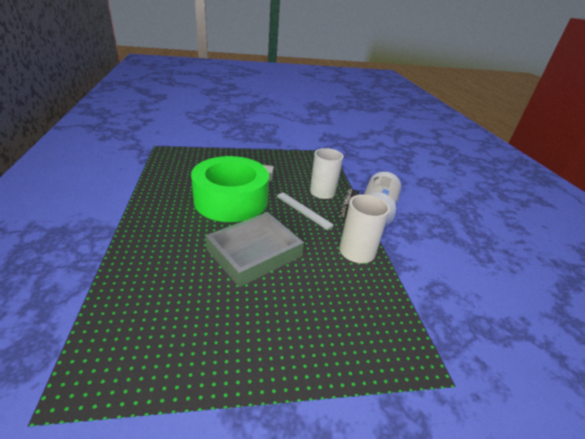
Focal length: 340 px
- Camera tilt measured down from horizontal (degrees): 36 degrees
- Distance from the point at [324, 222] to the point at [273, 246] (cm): 9.7 centimeters
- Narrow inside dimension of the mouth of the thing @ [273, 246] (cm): 6.7 centimeters
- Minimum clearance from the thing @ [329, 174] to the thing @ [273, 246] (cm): 11.7 centimeters
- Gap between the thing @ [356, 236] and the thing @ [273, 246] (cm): 5.5 centimeters
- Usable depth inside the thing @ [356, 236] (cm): 6.8 centimeters
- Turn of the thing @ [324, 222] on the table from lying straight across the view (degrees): 46 degrees
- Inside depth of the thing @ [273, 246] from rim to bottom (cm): 1.8 centimeters
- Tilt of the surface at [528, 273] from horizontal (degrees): 0 degrees
